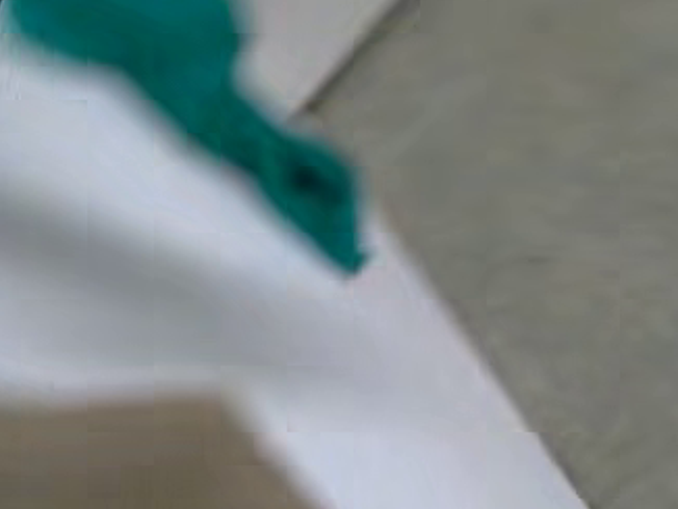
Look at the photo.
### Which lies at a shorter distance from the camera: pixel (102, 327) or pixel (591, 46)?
Pixel (102, 327).

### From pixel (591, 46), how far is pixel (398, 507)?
Roughly 20.3 in.

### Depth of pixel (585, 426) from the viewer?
Roughly 27.3 in.

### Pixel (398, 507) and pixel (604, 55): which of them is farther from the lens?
Pixel (604, 55).

